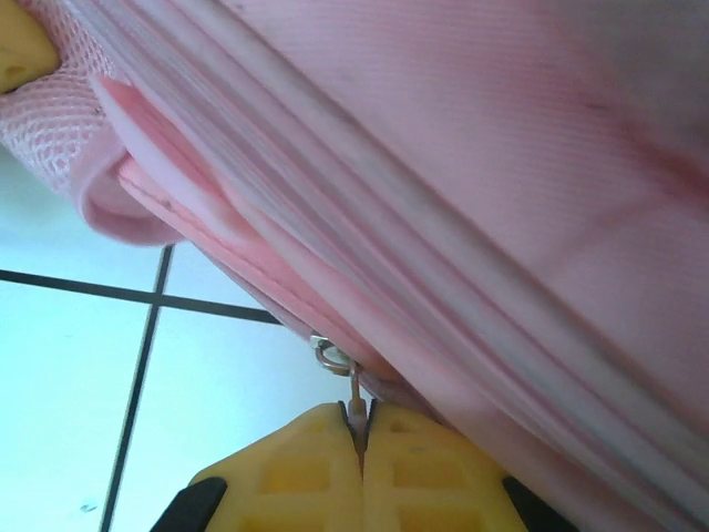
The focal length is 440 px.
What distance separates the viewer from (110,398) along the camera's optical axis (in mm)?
149

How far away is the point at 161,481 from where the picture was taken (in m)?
0.140

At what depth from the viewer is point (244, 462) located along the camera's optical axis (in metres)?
0.068

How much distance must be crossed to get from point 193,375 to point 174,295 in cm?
2.8

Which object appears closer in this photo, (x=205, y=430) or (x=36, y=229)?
(x=205, y=430)

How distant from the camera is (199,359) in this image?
145mm

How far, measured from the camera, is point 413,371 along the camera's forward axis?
7.7cm

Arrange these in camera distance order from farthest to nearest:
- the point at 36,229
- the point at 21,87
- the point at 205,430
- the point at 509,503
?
the point at 36,229
the point at 205,430
the point at 21,87
the point at 509,503

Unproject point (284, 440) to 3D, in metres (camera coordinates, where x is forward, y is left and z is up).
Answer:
(0.075, 0.012, -0.029)

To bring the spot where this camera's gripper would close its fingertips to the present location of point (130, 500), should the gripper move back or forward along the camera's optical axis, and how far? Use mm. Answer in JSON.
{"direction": "forward", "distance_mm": 48}

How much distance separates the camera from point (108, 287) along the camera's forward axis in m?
0.158

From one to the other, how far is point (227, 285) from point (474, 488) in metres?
0.109

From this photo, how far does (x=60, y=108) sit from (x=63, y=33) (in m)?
0.023

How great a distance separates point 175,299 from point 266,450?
9.5cm

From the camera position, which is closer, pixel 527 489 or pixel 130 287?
pixel 527 489

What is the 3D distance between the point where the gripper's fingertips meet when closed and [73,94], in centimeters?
10.6

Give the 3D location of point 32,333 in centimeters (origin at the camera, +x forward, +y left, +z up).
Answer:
(16.1, 11.9, -2.3)

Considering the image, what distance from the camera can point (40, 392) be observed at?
0.509 feet

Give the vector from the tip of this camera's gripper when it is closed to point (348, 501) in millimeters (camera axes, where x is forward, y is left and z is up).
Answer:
(-35, 3, 4)

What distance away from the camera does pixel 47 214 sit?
170mm

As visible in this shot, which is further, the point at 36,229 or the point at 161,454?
the point at 36,229

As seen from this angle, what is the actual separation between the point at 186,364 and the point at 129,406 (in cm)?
2.5

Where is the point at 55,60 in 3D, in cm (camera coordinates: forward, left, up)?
(11.2, 7.7, 5.5)

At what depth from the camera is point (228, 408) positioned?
0.459ft

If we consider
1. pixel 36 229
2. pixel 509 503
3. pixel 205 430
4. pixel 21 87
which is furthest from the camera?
pixel 36 229

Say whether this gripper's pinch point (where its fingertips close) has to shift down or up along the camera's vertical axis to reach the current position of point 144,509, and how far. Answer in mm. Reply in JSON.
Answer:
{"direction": "down", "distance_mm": 42}

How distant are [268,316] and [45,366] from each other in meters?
0.087
